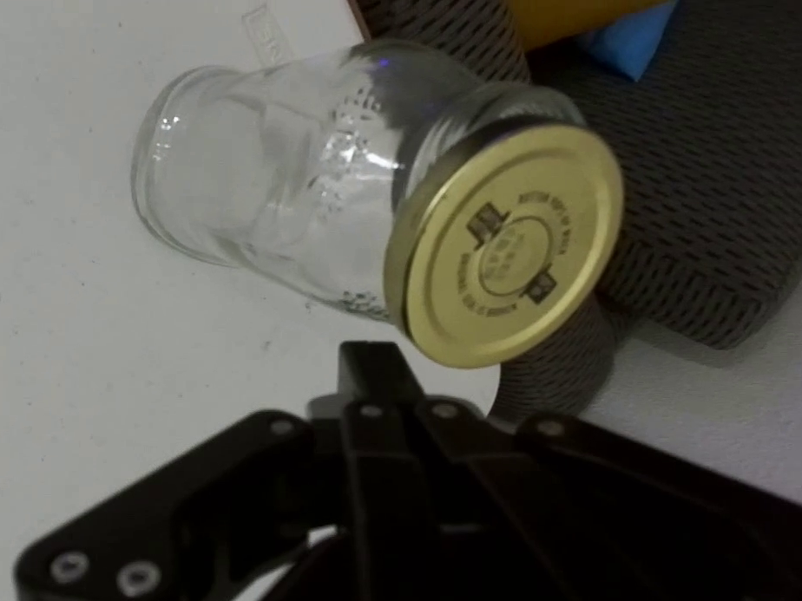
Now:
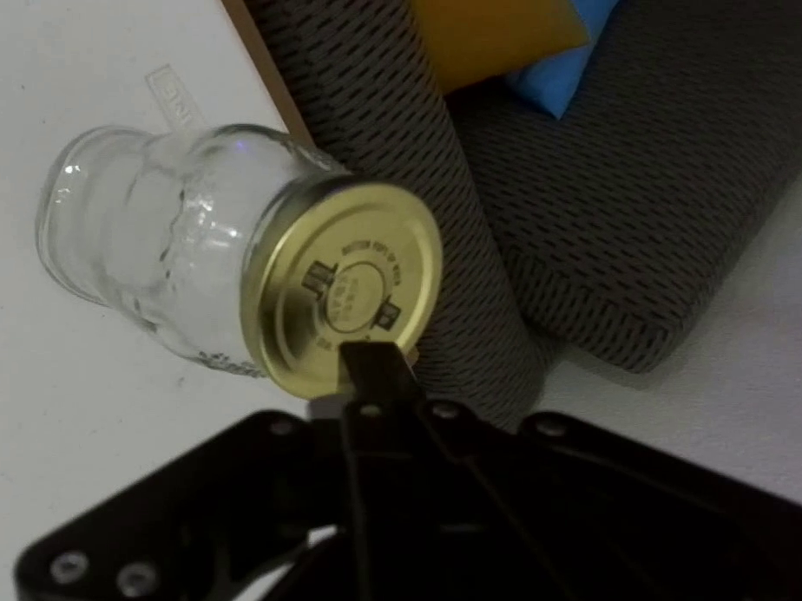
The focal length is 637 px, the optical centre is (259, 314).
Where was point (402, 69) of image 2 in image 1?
[485, 23]
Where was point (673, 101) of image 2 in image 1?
[762, 61]
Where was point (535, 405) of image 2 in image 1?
[604, 384]
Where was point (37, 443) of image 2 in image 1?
[127, 406]
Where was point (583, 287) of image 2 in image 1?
[668, 257]
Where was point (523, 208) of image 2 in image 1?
hidden
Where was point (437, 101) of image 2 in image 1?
[519, 59]
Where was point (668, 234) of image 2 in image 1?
[760, 201]
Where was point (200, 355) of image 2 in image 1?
[344, 294]
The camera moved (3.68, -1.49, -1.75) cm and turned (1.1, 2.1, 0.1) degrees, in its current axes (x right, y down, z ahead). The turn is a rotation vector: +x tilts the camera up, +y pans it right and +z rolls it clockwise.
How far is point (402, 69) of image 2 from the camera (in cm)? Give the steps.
Match in image 1: (485, 23)
Lens distortion: small
Without the rotation = (485, 23) rotated by (-1.1, -2.1, -0.1) degrees = (457, 41)
Parallax in x = 457 - 402 = 55 px
Pixels from centre = 457 - 259 = 198 px
Depth = (focal length · move right - pixels from centre · move ahead) / parallax = (637 · 3.68 - 198 · (-1.75)) / 55 = (2344.16 - (-346.5)) / 55 = 2690.66 / 55 = 48.9 cm
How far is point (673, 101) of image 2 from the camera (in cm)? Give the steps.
Match in image 1: (762, 61)
Lens distortion: small
Without the rotation = (762, 61) rotated by (-1.1, -2.1, -0.1) degrees = (721, 81)
Parallax in x = 721 - 673 = 48 px
Pixels from centre = 721 - 259 = 462 px
Depth = (focal length · move right - pixels from centre · move ahead) / parallax = (637 · 3.68 - 462 · (-1.75)) / 48 = (2344.16 - (-808.5)) / 48 = 3152.66 / 48 = 65.7 cm
